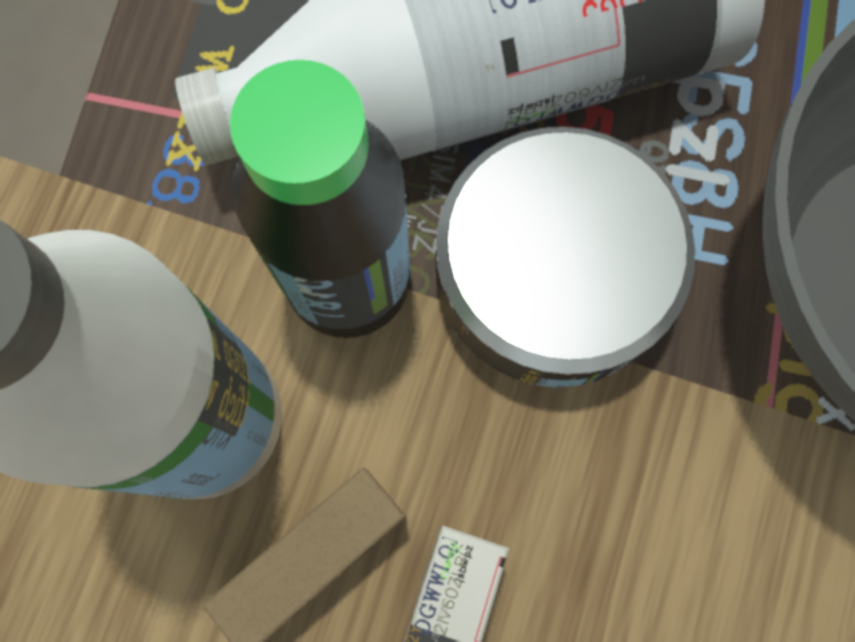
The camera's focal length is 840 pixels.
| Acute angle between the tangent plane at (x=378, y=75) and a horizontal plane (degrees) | 33 |
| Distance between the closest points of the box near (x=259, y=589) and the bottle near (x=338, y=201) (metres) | 0.047 |
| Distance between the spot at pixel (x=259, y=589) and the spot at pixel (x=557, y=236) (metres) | 0.144 |
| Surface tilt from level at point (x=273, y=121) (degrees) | 0 |
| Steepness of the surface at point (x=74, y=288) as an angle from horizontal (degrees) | 65 |
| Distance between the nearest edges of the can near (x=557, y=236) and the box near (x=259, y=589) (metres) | 0.054 |
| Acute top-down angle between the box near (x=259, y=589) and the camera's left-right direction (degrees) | 41 |
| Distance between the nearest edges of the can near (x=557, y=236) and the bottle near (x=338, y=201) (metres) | 0.009 |
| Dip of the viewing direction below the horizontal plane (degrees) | 76 |
